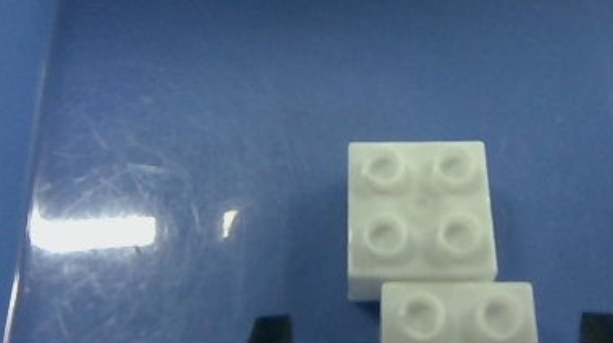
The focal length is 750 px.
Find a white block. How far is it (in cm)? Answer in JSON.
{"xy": [420, 227], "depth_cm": 16.3}
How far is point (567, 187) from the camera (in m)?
0.191
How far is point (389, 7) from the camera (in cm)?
21.9
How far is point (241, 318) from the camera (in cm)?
17.1
